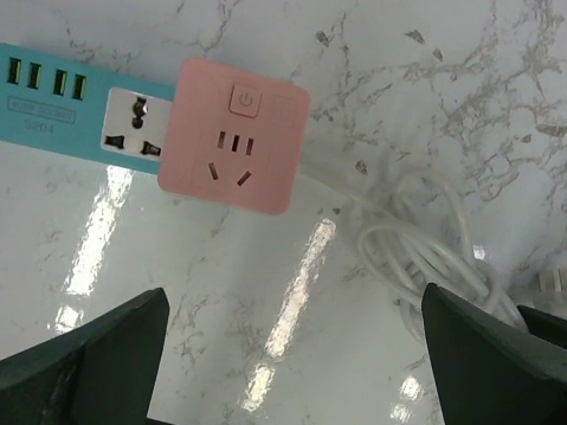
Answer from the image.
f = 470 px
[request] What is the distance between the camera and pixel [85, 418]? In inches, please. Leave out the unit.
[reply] 3.6
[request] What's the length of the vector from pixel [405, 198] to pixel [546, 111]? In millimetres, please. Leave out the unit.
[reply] 123
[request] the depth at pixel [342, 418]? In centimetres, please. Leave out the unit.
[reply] 34.4
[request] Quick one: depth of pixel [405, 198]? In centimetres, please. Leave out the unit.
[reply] 32.4
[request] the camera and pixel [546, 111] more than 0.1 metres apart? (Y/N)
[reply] Y
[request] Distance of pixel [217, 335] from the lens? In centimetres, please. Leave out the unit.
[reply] 31.6
